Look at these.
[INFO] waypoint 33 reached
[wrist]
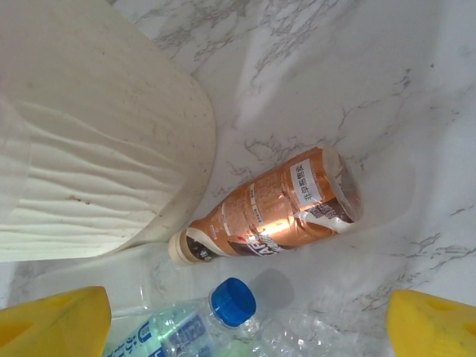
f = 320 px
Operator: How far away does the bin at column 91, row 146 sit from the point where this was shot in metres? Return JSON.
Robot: {"value_m": 0.203}
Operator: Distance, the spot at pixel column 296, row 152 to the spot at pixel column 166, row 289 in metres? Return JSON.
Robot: {"value_m": 0.159}
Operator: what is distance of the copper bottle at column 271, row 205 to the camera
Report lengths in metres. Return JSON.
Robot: {"value_m": 0.206}
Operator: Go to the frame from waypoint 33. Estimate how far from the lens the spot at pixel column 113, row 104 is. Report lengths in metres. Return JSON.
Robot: {"value_m": 0.212}
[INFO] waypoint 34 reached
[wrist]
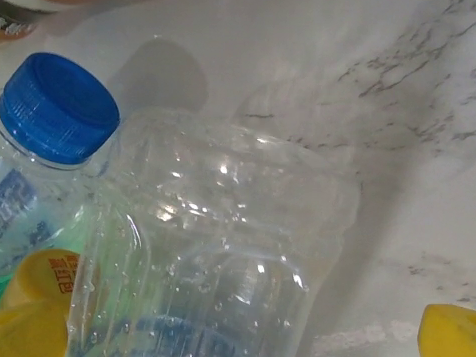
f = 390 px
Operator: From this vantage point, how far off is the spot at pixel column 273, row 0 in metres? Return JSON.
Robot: {"value_m": 0.123}
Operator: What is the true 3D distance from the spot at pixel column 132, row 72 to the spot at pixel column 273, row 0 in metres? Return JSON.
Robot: {"value_m": 0.057}
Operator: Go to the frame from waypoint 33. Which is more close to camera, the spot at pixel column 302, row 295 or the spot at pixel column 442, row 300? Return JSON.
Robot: {"value": "spot at pixel column 442, row 300"}
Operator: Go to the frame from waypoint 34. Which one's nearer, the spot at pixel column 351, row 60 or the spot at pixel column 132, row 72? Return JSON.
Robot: {"value": "spot at pixel column 351, row 60"}
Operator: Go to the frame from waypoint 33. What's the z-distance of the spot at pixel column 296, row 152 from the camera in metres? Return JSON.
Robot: {"value_m": 0.272}
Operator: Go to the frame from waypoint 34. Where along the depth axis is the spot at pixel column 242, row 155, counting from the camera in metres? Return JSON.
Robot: {"value_m": 0.133}
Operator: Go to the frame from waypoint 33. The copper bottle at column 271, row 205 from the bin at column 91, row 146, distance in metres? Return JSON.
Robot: {"value_m": 0.119}
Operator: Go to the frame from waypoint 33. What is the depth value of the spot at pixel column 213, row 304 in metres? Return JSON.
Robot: {"value_m": 0.233}
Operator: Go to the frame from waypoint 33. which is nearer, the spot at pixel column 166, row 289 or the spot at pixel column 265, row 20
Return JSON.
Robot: {"value": "spot at pixel column 166, row 289"}
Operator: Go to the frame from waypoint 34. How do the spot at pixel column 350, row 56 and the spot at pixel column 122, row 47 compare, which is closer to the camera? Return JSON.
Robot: {"value": "spot at pixel column 350, row 56"}
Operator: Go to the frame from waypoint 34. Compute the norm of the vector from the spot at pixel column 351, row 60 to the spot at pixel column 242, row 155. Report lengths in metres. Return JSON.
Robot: {"value_m": 0.046}
